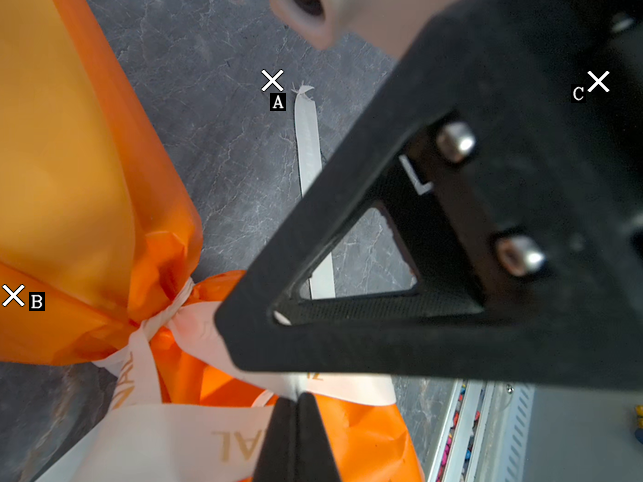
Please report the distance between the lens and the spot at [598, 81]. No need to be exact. 5 cm.
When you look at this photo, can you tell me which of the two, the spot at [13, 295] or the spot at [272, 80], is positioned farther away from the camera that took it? The spot at [272, 80].
